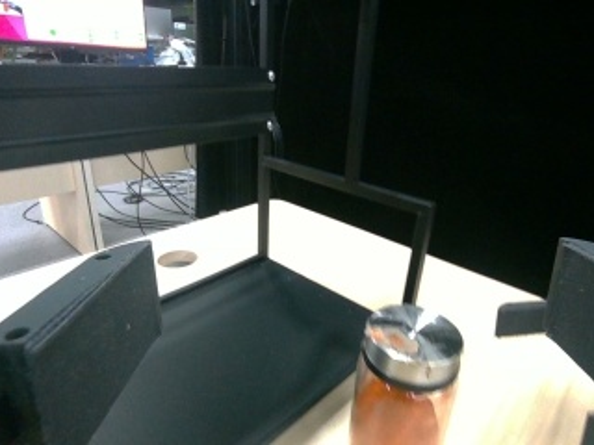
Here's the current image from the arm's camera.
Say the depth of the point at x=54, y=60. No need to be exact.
176 centimeters
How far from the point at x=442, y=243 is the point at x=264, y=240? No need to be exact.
67 centimeters
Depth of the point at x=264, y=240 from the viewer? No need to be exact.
49 centimeters
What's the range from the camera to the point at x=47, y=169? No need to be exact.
151 centimeters
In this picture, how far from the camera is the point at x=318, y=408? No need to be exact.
31 centimeters
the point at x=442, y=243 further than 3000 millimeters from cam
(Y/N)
N
